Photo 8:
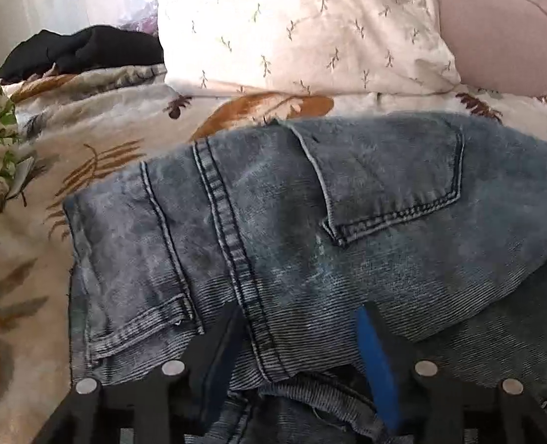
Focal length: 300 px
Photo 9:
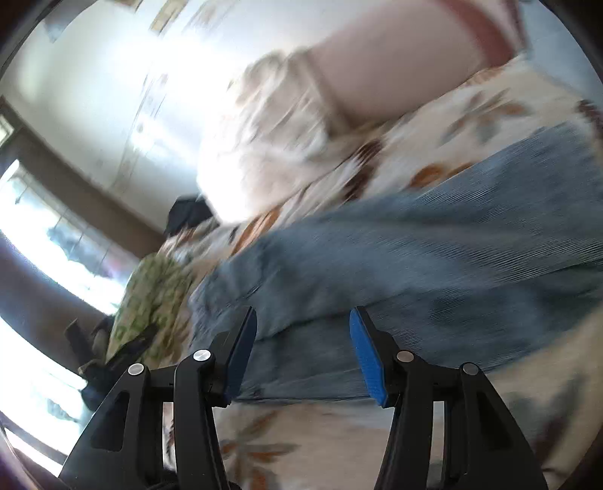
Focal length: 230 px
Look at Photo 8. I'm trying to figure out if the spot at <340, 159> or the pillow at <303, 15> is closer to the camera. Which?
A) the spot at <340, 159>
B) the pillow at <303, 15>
A)
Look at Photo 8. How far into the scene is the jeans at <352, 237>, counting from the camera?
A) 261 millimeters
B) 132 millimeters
B)
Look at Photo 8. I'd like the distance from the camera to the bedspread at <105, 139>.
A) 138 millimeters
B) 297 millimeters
B)
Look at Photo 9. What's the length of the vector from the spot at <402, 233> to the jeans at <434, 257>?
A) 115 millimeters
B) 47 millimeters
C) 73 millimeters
B)
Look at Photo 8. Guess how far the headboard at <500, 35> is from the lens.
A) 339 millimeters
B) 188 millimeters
A)
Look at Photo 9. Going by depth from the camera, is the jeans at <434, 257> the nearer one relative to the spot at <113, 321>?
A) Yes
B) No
A)
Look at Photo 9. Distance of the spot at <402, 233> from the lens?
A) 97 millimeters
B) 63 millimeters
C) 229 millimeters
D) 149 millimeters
C)
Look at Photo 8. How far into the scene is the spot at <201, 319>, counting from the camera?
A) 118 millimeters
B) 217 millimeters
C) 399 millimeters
A)
